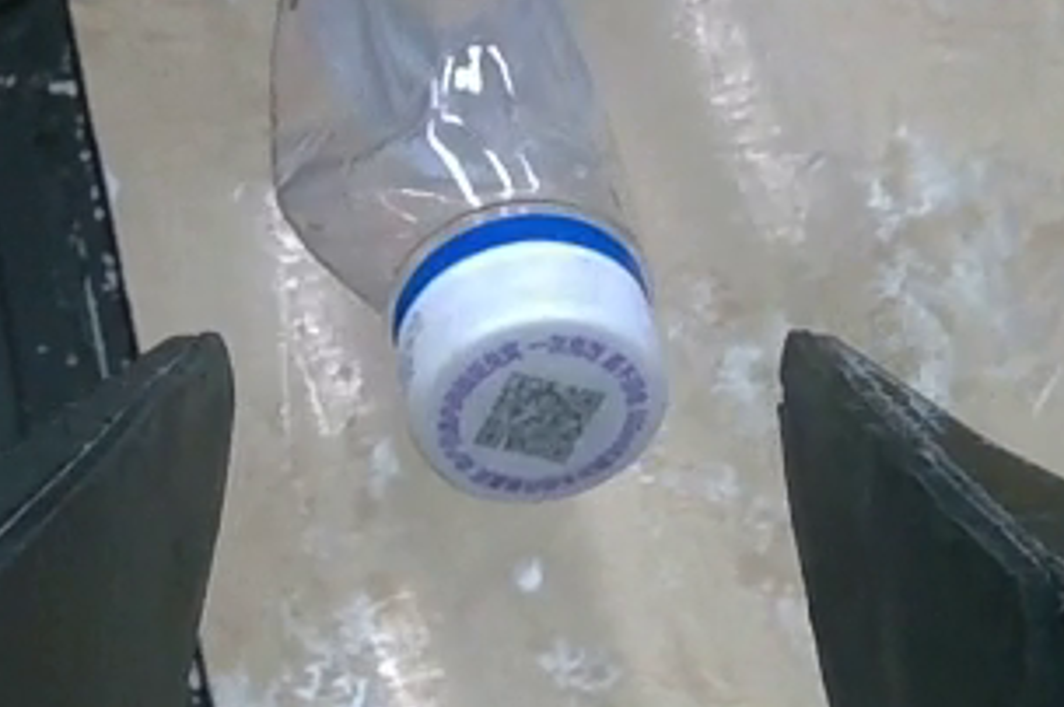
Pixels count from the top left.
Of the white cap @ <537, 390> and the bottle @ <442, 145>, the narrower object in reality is the white cap.
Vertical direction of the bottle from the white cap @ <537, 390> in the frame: up
